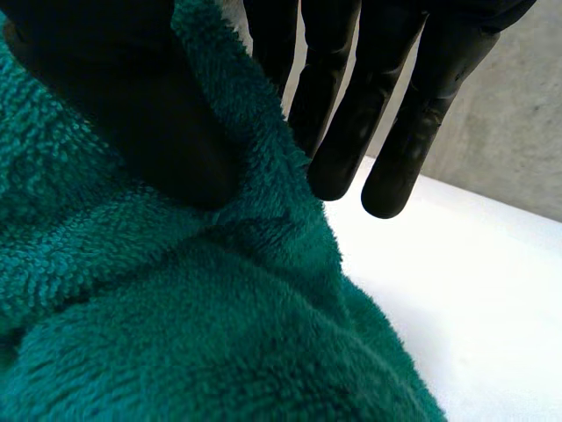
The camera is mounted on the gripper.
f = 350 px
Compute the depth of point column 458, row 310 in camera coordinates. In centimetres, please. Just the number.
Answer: 25.7
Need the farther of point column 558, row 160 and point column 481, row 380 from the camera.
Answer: point column 558, row 160
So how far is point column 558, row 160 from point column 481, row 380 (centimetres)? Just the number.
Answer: 47.2
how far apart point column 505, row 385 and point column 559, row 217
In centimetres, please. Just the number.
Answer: 45.5
